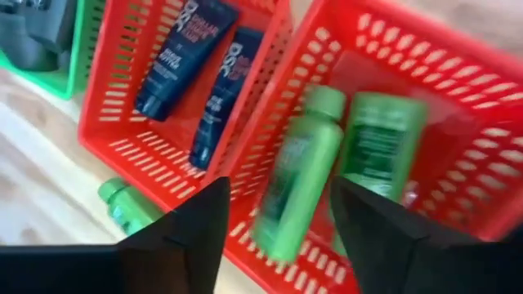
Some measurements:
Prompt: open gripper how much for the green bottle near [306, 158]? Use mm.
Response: 30 millimetres

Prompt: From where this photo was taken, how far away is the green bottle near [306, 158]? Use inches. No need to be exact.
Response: 6 inches

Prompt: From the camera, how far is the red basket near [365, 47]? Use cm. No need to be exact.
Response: 15 centimetres

